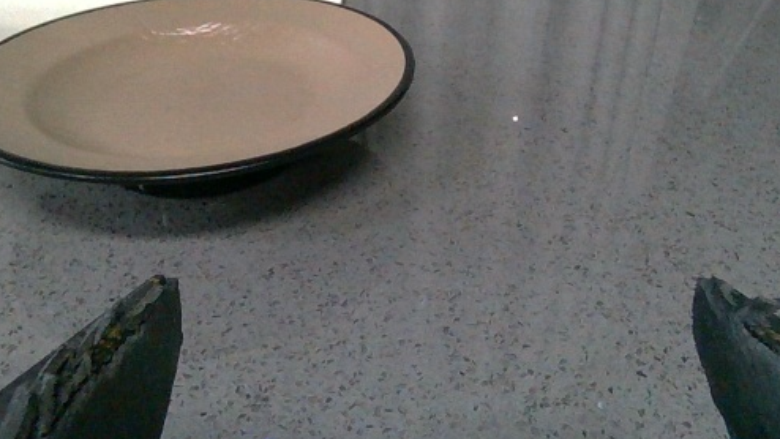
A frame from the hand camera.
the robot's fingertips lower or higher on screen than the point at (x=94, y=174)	lower
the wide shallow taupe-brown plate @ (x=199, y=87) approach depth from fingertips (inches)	10.1
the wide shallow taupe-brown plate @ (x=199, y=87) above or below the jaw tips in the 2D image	above
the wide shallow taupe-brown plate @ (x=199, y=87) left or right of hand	left
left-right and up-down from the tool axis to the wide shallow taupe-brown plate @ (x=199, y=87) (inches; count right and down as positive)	[-4.3, 3.1]
